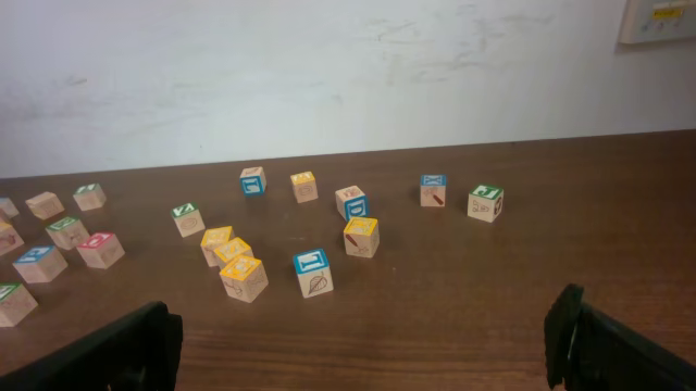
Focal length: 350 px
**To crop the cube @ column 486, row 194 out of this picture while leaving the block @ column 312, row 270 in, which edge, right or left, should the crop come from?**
Right.

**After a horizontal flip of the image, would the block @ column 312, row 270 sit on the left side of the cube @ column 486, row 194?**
No.

